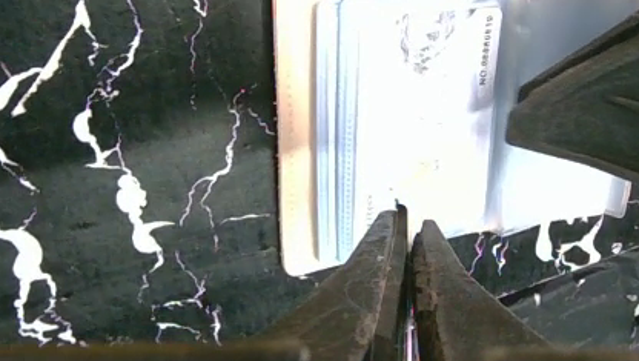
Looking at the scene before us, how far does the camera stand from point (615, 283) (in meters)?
0.320

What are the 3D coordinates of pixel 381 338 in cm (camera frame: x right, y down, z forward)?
(0.8, 1.9, 8.1)

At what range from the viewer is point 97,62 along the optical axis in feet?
0.645

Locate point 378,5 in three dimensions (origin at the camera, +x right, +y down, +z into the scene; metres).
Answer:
(0.019, -0.055, 0.205)

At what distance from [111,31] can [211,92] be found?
0.109 ft

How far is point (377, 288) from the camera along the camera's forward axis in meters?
0.098

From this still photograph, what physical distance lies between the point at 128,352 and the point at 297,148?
0.611 ft

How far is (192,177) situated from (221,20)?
2.01 inches

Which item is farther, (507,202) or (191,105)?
(507,202)

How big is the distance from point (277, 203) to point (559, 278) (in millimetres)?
150

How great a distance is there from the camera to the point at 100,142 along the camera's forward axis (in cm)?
20.6

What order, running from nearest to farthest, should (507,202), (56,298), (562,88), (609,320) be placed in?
(562,88)
(56,298)
(507,202)
(609,320)

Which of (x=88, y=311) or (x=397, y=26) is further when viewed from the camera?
(x=88, y=311)

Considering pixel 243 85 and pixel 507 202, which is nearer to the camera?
pixel 243 85

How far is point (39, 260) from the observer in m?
0.216

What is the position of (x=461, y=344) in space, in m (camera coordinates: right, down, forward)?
(0.016, 0.019, 0.076)

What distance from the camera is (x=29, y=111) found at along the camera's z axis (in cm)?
19.6

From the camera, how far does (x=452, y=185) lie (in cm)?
24.3

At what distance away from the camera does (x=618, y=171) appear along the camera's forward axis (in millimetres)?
198

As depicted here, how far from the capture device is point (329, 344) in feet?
0.256

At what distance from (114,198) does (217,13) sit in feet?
0.214

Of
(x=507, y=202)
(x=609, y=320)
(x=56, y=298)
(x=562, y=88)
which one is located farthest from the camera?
(x=609, y=320)

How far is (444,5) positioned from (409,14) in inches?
0.53
